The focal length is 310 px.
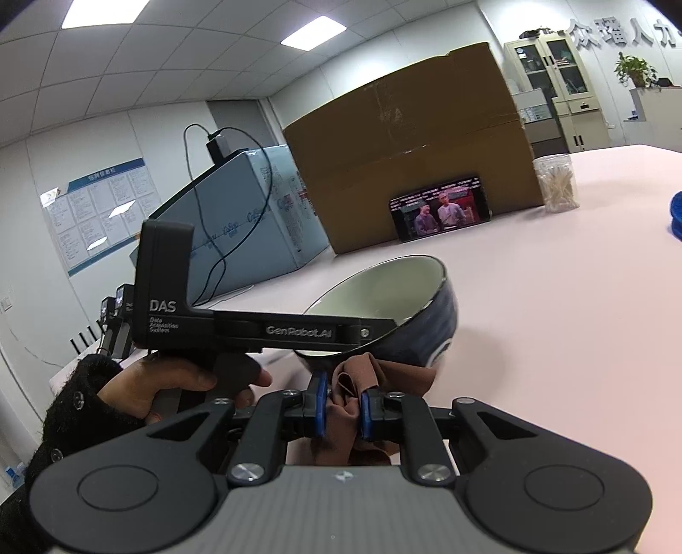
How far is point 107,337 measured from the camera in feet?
2.443

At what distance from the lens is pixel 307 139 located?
22.10 inches

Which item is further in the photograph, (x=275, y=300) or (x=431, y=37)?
(x=431, y=37)

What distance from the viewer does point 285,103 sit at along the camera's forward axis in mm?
4237

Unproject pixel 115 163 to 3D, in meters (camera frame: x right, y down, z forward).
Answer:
(-2.257, -1.372, 2.338)

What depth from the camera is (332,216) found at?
62.4 centimetres

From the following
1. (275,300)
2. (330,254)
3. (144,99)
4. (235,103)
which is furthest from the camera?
(235,103)

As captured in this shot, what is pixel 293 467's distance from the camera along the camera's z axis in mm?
57

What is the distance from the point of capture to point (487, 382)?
17.9cm

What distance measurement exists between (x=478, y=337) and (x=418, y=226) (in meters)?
0.347

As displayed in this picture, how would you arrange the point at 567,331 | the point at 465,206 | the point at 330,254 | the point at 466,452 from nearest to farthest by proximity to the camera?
the point at 466,452 → the point at 567,331 → the point at 465,206 → the point at 330,254

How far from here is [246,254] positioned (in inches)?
28.64

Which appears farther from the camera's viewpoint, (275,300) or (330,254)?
(330,254)

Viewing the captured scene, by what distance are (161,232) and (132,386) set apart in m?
0.104

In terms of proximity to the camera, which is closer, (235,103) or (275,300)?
(275,300)

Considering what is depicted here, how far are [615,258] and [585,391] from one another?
17.8 centimetres

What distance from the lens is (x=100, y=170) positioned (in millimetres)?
2209

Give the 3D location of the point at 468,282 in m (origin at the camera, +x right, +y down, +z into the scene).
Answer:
(0.129, -0.019, 0.312)

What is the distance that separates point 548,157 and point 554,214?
90 millimetres

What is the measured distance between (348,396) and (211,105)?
4.542 m

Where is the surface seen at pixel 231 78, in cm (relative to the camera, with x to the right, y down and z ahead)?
(-137.9, -275.7, 306.1)

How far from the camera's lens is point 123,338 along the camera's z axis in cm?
67.2

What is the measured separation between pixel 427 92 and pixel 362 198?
0.772ft
